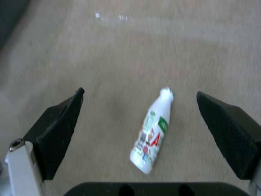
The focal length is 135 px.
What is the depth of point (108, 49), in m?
0.388
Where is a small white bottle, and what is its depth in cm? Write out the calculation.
Location: (152, 133)
Endpoints: (142, 124), (165, 134)
Apparent size = √((165 - 142)² + (134 - 124)²) = 25 px
Real size ≈ 4.6 cm
Depth = focal length · real size / apparent size = 135 · 4.6 / 25 = 24.8 cm
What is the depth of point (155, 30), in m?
0.370
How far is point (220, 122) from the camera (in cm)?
9.3
